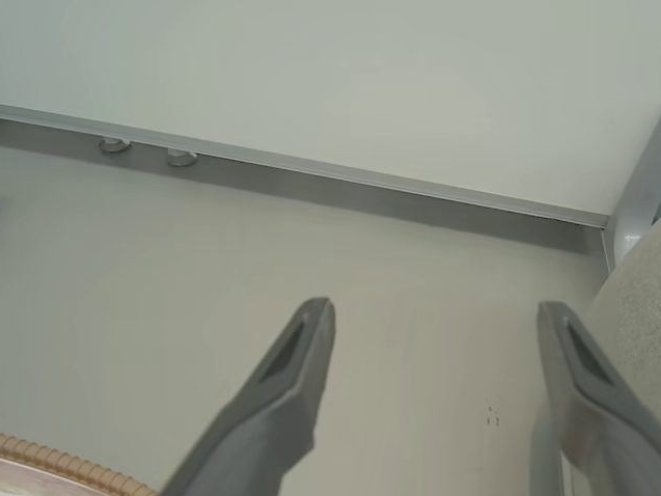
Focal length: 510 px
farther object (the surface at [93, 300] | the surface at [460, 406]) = surface at [93, 300]
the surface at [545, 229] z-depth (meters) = 0.69
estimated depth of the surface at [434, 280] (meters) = 0.62
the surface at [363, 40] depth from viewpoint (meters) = 0.54
